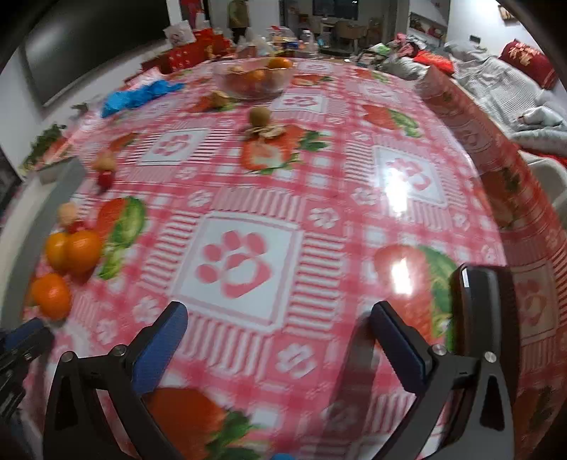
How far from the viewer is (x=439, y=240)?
13.4 centimetres

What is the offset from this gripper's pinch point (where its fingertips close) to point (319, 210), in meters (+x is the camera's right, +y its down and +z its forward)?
(0.028, -0.059, 0.022)

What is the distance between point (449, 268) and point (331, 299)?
0.312 feet

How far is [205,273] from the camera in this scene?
12.9 cm

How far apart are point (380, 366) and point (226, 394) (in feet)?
0.275

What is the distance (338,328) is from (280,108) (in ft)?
0.857

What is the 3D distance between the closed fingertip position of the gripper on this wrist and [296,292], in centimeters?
1.5

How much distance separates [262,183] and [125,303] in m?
0.137

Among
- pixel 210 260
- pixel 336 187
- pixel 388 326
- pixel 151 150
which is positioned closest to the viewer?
pixel 388 326

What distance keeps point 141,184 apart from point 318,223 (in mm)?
173

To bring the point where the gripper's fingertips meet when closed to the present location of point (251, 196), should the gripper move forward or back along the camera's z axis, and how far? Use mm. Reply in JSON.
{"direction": "forward", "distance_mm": 31}

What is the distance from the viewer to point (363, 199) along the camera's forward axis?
156 mm

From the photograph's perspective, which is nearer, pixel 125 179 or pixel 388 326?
pixel 388 326

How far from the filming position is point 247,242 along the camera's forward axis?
0.459 feet

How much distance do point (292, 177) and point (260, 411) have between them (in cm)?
16.3

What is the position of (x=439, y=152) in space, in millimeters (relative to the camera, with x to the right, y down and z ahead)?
(197, -110, 195)

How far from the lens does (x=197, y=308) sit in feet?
0.386

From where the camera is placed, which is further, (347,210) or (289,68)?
(289,68)

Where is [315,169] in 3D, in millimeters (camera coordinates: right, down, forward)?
(32, -61, 175)

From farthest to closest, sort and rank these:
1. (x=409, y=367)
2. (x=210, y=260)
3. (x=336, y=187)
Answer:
(x=336, y=187) > (x=210, y=260) > (x=409, y=367)

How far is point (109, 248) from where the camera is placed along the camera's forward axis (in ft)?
0.469

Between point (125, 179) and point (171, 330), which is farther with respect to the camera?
point (125, 179)

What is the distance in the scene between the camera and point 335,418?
8.2cm

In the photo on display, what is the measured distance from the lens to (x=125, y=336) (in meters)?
0.107

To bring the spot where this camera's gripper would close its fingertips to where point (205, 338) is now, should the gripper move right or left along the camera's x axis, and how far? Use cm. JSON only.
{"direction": "left", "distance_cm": 4.1}

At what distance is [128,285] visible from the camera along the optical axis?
0.414 ft

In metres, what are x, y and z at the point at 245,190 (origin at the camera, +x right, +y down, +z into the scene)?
(-0.025, -0.040, 0.165)
